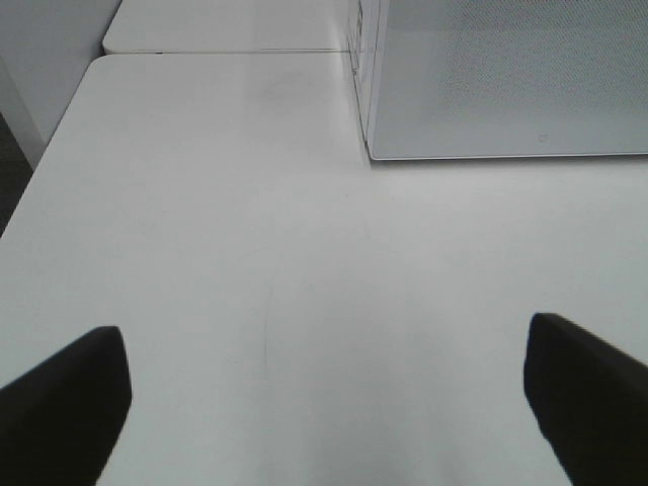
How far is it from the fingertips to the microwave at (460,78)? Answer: Approx. 0.399 m.
